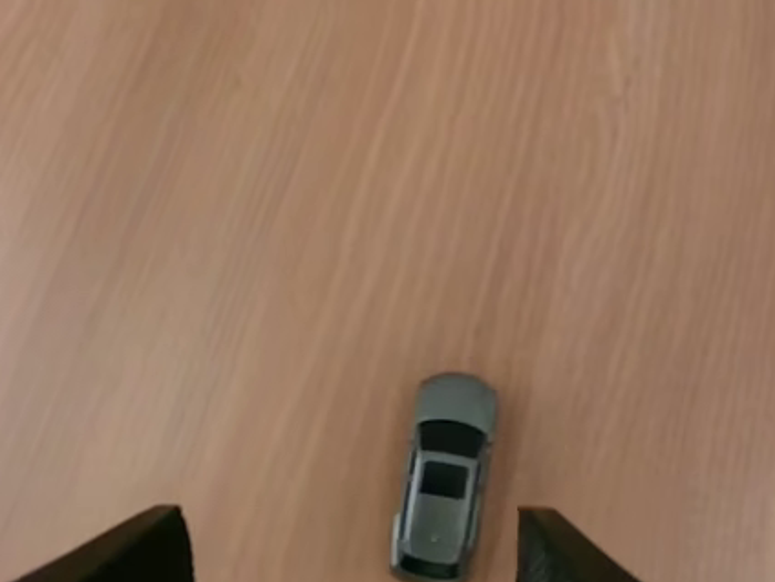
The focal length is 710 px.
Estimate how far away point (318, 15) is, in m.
0.289
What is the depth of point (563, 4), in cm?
28.3
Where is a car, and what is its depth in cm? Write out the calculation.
Location: (456, 407)
Opposite edges: (405, 473), (485, 487)
Size in the image = √((485 - 405)² + (487 - 473)²) = 81 px
Physical size ≈ 2.5 cm
Distance = focal length × physical size / size in the image = 710 × 2.5 / 81 = 21.9 cm
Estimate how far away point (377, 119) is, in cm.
27.4
